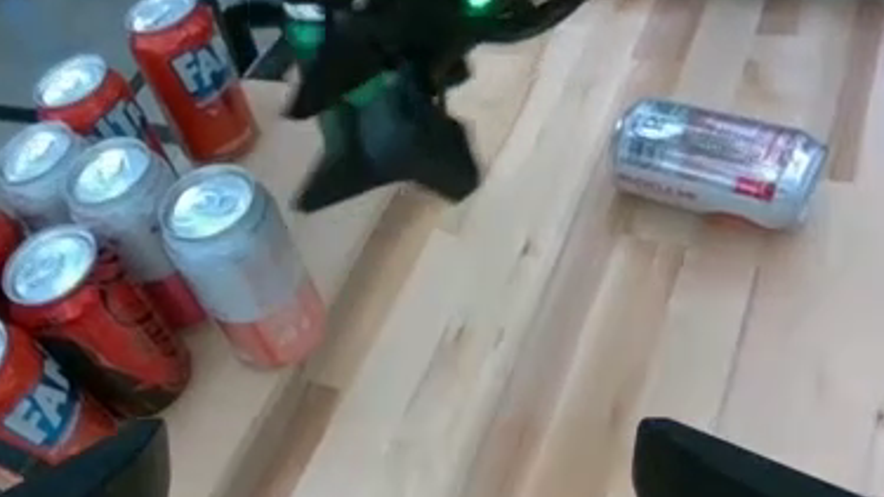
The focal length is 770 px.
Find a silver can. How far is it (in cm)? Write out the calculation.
Pixel: (706, 161)
Opposite edges: (613, 140), (815, 186)
Apparent size = √((815 - 613)² + (186 - 140)²) = 207 px
Actual size ≈ 12.4 cm
Depth = focal length × actual size / apparent size = 770 × 12.4 / 207 = 46.1 cm
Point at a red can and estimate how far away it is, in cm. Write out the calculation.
Pixel: (180, 55)
Opposite edges: (153, 92), (230, 61)
Apparent size = √((230 - 153)² + (92 - 61)²) = 83 px
Actual size ≈ 6.1 cm
Depth = focal length × actual size / apparent size = 770 × 6.1 / 83 = 56.6 cm
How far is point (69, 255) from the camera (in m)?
0.407
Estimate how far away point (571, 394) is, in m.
0.471
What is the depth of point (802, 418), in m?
0.426
